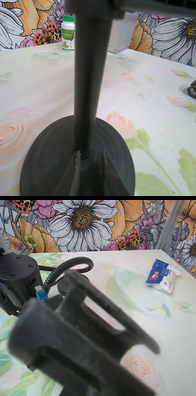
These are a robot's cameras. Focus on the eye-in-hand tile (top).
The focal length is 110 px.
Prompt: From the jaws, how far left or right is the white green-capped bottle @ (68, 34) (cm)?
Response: 8.6cm to the left or so.

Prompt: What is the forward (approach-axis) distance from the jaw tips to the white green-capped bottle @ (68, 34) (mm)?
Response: It's 377mm.

